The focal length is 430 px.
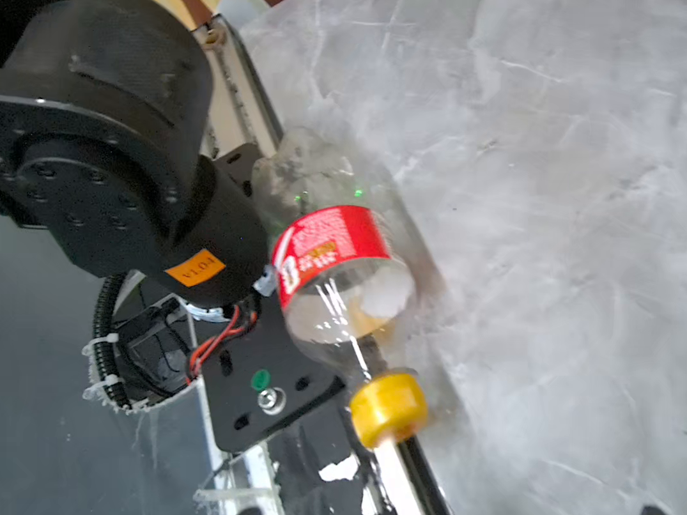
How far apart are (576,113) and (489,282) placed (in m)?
0.118

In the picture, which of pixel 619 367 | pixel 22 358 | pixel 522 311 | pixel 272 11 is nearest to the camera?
pixel 619 367

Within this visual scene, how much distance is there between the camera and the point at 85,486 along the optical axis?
0.859 feet

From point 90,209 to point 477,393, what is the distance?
166mm

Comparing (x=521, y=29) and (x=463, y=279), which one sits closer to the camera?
(x=463, y=279)

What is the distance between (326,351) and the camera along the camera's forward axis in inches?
8.28

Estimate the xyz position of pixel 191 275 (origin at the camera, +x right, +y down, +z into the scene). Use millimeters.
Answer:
(-69, 9, 230)

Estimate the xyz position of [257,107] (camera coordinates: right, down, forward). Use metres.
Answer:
(-0.063, -0.112, 0.380)

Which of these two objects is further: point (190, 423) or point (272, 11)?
point (272, 11)

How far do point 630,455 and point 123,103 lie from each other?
221mm

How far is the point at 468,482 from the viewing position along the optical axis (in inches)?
6.82

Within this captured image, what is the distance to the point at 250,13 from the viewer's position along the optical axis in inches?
19.39

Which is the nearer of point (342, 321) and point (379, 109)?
point (342, 321)

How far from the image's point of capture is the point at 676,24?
0.241m

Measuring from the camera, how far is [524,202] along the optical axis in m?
0.228

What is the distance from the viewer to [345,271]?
19.1 centimetres

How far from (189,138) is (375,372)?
4.80 inches

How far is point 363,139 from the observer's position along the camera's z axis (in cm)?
30.9

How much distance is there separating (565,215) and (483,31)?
0.557 feet

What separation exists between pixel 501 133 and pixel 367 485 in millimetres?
203

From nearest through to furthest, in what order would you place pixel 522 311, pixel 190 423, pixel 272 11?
pixel 522 311 → pixel 190 423 → pixel 272 11

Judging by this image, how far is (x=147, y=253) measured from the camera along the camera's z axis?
7.86 inches

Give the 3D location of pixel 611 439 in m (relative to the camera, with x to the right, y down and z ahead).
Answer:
(0.110, 0.071, 0.155)
